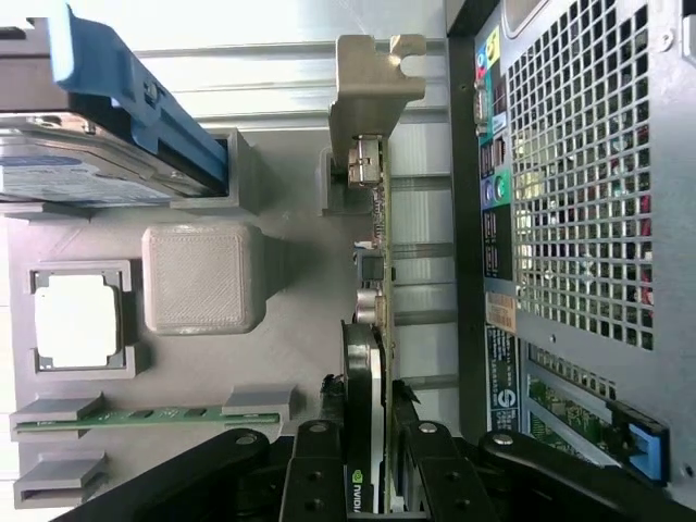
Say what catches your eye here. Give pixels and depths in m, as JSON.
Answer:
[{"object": "gpu", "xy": [375, 272], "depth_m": 0.147}, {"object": "grey block", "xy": [201, 276], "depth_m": 0.107}, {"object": "blue carrier", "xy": [143, 99], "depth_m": 0.115}]

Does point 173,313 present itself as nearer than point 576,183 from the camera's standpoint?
Yes

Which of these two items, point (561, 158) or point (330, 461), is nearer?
point (330, 461)

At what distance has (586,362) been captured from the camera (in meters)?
0.147

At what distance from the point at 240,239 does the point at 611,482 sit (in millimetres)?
96

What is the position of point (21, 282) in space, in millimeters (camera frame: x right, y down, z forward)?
(-185, 9, 241)

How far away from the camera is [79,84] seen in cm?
8.9

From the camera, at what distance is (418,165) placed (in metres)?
0.255

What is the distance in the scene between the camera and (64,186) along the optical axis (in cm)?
17.2

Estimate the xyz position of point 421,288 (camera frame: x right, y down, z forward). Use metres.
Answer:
(0.045, 0.014, 0.257)

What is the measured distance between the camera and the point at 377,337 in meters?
0.146

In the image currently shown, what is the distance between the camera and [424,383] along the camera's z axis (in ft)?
0.850

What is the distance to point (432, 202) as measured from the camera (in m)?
0.256

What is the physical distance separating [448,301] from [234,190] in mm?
138

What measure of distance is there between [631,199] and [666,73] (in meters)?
0.033

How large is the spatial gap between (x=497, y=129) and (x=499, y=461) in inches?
6.63

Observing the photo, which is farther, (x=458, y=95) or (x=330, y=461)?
(x=458, y=95)

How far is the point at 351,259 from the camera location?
0.822ft
